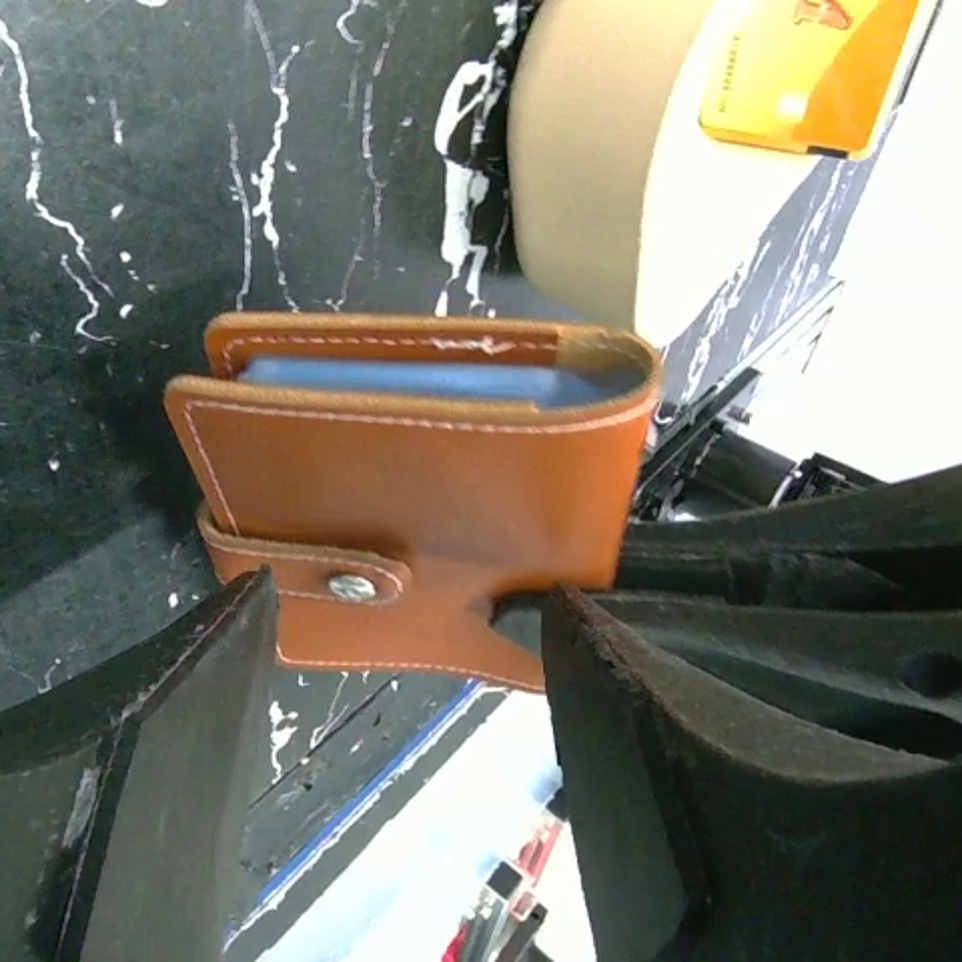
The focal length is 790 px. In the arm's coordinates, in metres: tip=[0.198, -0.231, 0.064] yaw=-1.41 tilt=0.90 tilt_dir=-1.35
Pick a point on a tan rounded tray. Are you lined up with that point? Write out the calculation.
Tan rounded tray: at (590, 181)
Where the gripper would land if it went straight down: (384, 572)
Error right in the image ≈ 0.089 m
Error up in the image ≈ 0.040 m
Image right, in the arm's axes = (cos(yaw), sin(yaw)) = (cos(-1.41), sin(-1.41)) = (0.160, -0.987)
Image up, in the arm's axes = (-sin(yaw), cos(yaw)) = (0.987, 0.160)
Move = error right · image right + error up · image up = 0.089 · (0.160, -0.987) + 0.040 · (0.987, 0.160) = (0.054, -0.081) m
New position = tip + move = (0.198, -0.231) + (0.054, -0.081) = (0.252, -0.312) m
Length of the move = √(0.054² + (-0.081)²) = 0.097 m
Lined up (within 0.02 m)? 0.097 ≥ 0.02, so no
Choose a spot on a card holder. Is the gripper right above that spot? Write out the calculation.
Card holder: at (429, 482)
Where the gripper would land if it went straight down: (384, 572)
Error right in the image ≈ 0.004 m
Error up in the image ≈ 0.026 m
Image right, in the arm's axes = (cos(yaw), sin(yaw)) = (cos(-1.41), sin(-1.41)) = (0.160, -0.987)
Image up, in the arm's axes = (-sin(yaw), cos(yaw)) = (0.987, 0.160)
Move = error right · image right + error up · image up = 0.004 · (0.160, -0.987) + 0.026 · (0.987, 0.160) = (0.026, 0.000) m
New position = tip + move = (0.198, -0.231) + (0.026, 0.000) = (0.224, -0.231) m
Length of the move = √(0.026² + 0.000²) = 0.026 m
Lined up (within 0.02 m)? 0.026 ≥ 0.02, so no
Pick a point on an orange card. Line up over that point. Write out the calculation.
Orange card: at (802, 73)
Where the gripper would land if it went straight down: (384, 572)
Error right in the image ≈ 0.208 m
Error up in the image ≈ 0.032 m
Image right, in the arm's axes = (cos(yaw), sin(yaw)) = (cos(-1.41), sin(-1.41)) = (0.160, -0.987)
Image up, in the arm's axes = (-sin(yaw), cos(yaw)) = (0.987, 0.160)
Move = error right · image right + error up · image up = 0.208 · (0.160, -0.987) + 0.032 · (0.987, 0.160) = (0.065, -0.200) m
New position = tip + move = (0.198, -0.231) + (0.065, -0.200) = (0.263, -0.431) m
Length of the move = √(0.065² + (-0.200)²) = 0.210 m
Already lined up (within 0.02 m)? 0.210 ≥ 0.02, so no
